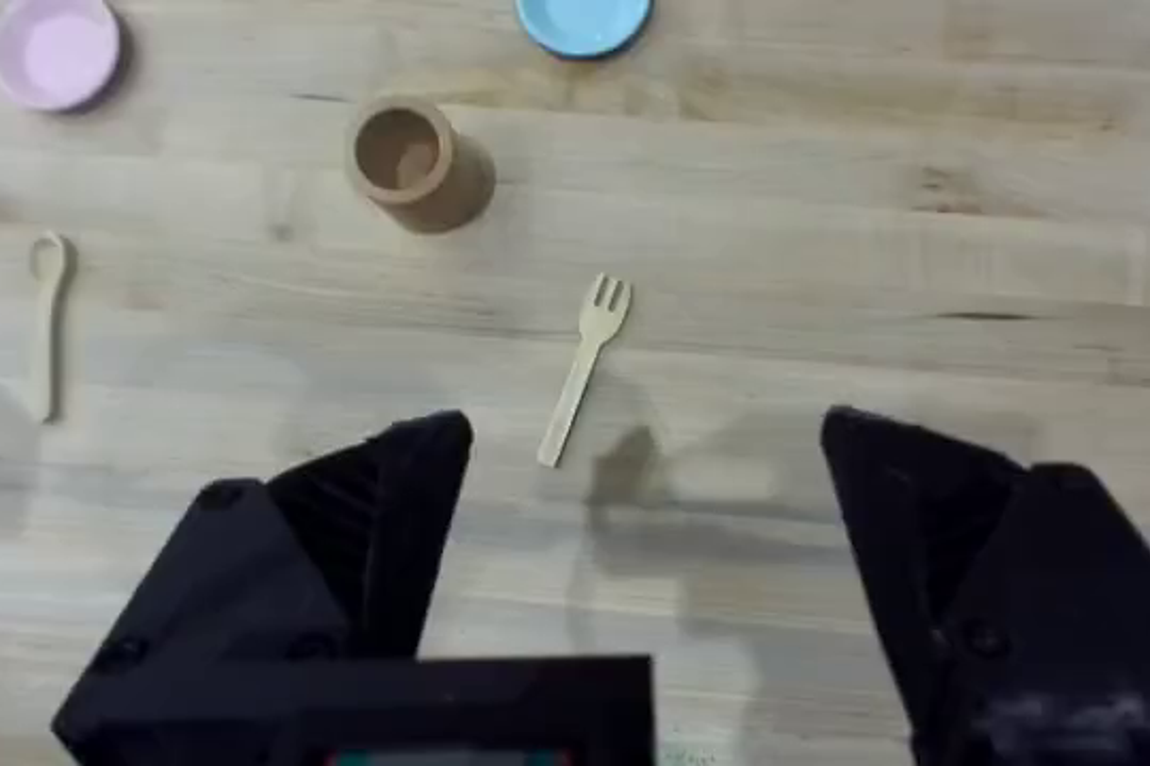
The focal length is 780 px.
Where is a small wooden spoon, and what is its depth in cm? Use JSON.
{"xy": [50, 252], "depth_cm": 46.0}
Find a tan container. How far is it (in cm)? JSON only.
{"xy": [420, 167], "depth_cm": 43.4}
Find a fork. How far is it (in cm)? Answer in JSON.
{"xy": [610, 294], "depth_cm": 44.0}
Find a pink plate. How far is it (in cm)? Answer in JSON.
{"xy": [56, 35], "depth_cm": 46.9}
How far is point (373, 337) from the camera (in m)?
0.447
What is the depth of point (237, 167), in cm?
46.1
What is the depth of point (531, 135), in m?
0.455
